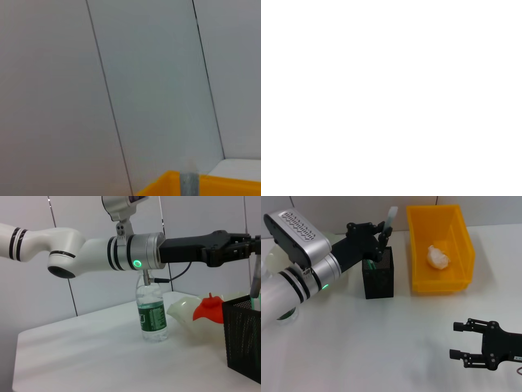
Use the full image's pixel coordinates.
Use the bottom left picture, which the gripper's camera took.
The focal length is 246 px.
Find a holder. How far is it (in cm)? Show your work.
Pixel: (245, 335)
Opposite edges: (241, 297), (241, 373)
Apparent size = 373 − 297 = 76 px
Actual size ≈ 11.9 cm
Distance = focal length × actual size ÷ apparent size = 246 × 11.9 ÷ 76 = 38.5 cm
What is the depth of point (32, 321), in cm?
84.3
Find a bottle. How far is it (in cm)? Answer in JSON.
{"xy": [151, 314], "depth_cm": 53.2}
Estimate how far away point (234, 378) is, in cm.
37.7
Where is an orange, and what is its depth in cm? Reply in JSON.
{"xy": [207, 309], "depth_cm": 54.5}
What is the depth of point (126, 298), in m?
0.962
